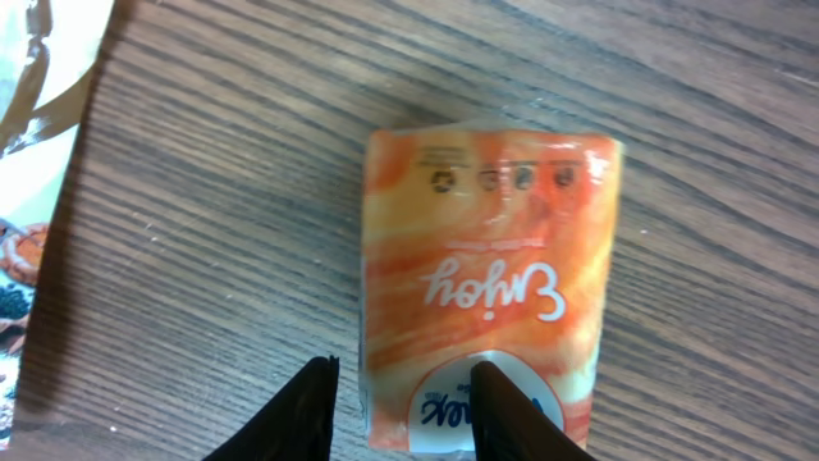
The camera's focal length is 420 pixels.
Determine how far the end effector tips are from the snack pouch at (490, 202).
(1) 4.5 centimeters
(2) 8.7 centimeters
(1)
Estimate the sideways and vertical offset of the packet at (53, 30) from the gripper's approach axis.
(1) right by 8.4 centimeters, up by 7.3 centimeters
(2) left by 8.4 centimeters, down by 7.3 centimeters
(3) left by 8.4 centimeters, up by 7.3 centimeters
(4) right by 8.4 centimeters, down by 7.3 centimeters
(3)
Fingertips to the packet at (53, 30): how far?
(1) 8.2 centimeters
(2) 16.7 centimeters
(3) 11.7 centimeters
(3)
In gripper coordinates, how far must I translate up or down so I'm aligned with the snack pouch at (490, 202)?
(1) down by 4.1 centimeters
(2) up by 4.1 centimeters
(2)
